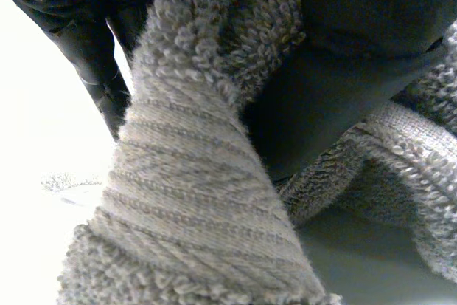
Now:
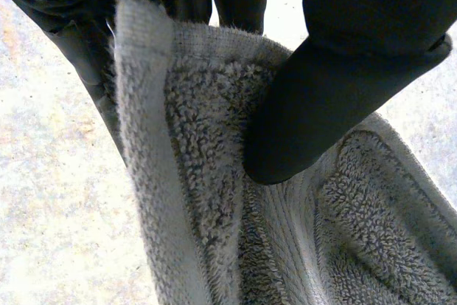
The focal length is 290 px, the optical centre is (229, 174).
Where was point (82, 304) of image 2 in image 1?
[33, 97]
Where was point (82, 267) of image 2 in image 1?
[25, 58]
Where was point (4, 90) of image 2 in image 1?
out of view
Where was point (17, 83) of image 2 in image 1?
out of view
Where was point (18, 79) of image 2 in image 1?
out of view
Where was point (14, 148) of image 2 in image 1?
out of view
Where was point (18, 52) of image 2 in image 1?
out of view
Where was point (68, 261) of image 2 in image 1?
[7, 49]
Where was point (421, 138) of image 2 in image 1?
out of view
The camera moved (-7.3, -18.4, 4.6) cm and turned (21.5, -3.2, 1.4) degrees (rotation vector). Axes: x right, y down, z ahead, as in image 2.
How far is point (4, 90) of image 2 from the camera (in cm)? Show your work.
Same point in image 1: out of view, so can't triangulate
Estimated depth ≈ 54.3 cm
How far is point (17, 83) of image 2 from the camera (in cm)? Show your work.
Same point in image 1: out of view, so can't triangulate
Estimated depth ≈ 54.9 cm
